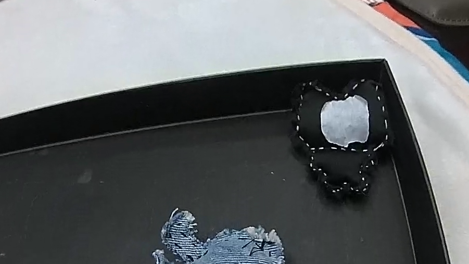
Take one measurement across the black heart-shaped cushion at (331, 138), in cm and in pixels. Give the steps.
Actual size ≈ 4.9 cm
Edges: (293, 140), (388, 137)
Apparent size = √((388 − 293)² + (140 − 137)²) = 95 px
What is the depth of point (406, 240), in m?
0.17
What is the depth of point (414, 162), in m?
0.16
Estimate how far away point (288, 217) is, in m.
0.18
